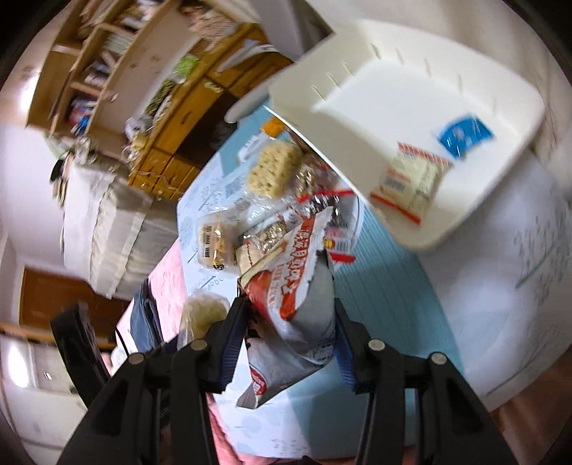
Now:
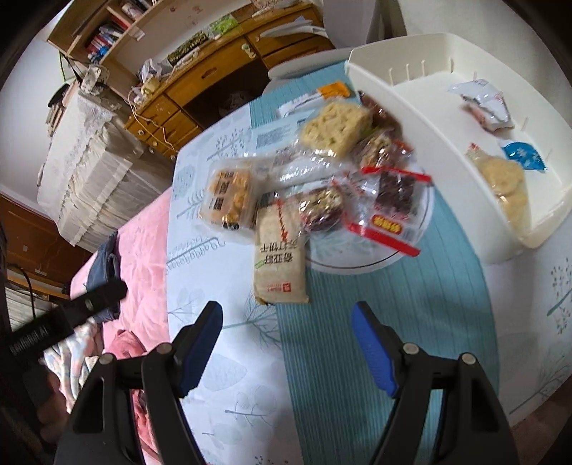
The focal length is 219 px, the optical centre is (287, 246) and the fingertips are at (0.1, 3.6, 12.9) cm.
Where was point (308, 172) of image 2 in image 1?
[263, 212]
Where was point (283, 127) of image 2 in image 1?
[241, 175]
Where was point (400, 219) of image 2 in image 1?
[332, 235]
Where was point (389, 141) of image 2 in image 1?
[312, 170]
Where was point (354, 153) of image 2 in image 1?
[293, 185]
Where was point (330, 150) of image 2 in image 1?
[268, 194]
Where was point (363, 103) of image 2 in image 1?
[290, 136]
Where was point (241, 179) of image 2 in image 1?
[216, 231]
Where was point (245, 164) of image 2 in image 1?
[217, 217]
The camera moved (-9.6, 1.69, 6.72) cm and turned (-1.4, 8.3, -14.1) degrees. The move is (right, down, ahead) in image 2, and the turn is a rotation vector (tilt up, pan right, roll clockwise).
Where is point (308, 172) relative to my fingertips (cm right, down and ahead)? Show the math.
In image 1: (263, 212)
Lens distortion: small
With the camera's turn undone = (263, 212) rotated by (1.4, -8.3, 14.1) degrees = (240, 197)
Shift in x = 240 - 308 = -68 px
Pixels from centre = 240 - 287 = -47 px
Depth = (focal length · move right - pixels from centre · move ahead) / shift = (219 · (-9.6) - (-47) · 6.72) / (-68) = (-2102.4 - (-315.84)) / (-68) = -1786.56 / (-68) = 26.3 cm
Right of the camera ≈ 2.7 cm
Down from the camera ≈ -9.2 cm
From the fingertips = (right, down, depth) - fingertips = (2.7, -9.2, 26.3) - (0.1, 3.6, 12.9) = (2.6, -12.8, 13.4) cm
Would closing now pinch that exact spot? no
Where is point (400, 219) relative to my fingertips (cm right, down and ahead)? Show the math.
In image 1: (332, 235)
Lens distortion: too large to triangulate
Depth ≈ 20.1 cm
Right of the camera ≈ 11.6 cm
Down from the camera ≈ -2.7 cm
From the fingertips = (right, down, depth) - fingertips = (11.6, -2.7, 20.1) - (0.1, 3.6, 12.9) = (11.5, -6.3, 7.2) cm
Would closing now pinch that exact spot? no
